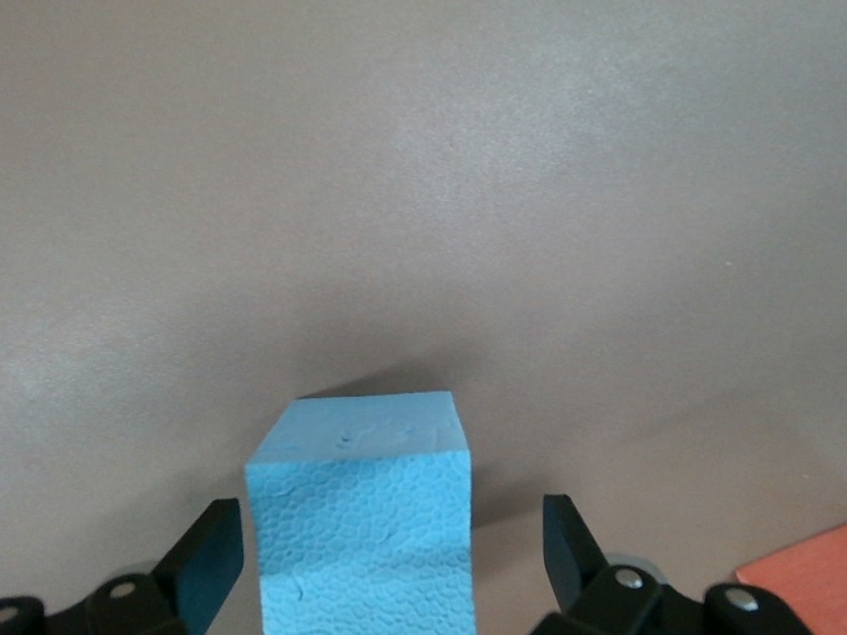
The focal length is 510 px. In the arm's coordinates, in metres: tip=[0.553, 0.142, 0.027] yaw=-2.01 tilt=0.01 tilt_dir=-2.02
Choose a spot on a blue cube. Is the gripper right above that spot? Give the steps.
Blue cube: at (361, 524)
Going straight down, the gripper lands at: (392, 505)
Error right in the image ~ -0.008 m
Error up in the image ~ 0.007 m (measured in the arm's xy plane; from this camera angle, the point appears below the landing spot)
Image right, in the arm's axes = (cos(yaw), sin(yaw)) = (cos(-2.01), sin(-2.01)) = (-0.425, -0.905)
Image up, in the arm's axes = (-sin(yaw), cos(yaw)) = (0.905, -0.425)
Move = error right * image right + error up * image up = -0.008 * (-0.425, -0.905) + 0.007 * (0.905, -0.425) = (0.010, 0.004) m
Target = tip + move = (0.553, 0.142) + (0.010, 0.004) = (0.563, 0.146) m
Length of the move = sqrt(0.010**2 + 0.004**2) = 0.011 m
Lined up (within 0.02 m)? 0.011 < 0.02, so yes
